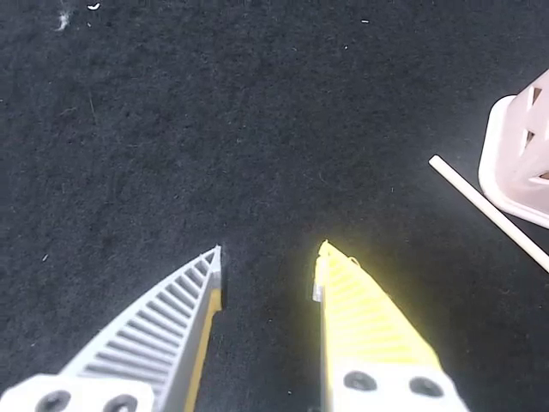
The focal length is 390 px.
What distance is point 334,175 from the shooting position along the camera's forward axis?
0.653ft

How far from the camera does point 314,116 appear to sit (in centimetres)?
20.9

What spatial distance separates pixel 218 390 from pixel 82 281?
0.243 ft

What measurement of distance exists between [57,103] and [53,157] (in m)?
0.030

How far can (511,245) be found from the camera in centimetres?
19.7

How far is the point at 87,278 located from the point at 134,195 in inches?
1.65

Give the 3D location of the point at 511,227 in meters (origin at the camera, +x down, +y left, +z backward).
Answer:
(0.014, -0.126, -0.199)

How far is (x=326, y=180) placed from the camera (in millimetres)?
198

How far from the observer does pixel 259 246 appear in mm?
183

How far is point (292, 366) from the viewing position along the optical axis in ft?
0.553

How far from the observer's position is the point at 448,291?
0.186m

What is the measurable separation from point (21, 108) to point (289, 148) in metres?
0.134

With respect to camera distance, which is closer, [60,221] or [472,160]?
[60,221]

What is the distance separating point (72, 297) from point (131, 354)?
0.093 m

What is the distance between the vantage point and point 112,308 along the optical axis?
167mm

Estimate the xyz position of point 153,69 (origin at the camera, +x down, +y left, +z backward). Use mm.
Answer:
(-69, 59, -207)

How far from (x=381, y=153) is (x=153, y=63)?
0.425ft

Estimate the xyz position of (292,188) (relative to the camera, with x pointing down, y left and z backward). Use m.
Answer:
(-0.006, -0.014, -0.194)

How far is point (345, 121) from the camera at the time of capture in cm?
21.0

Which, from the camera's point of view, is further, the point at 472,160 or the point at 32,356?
the point at 472,160

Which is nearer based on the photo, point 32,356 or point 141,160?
point 32,356
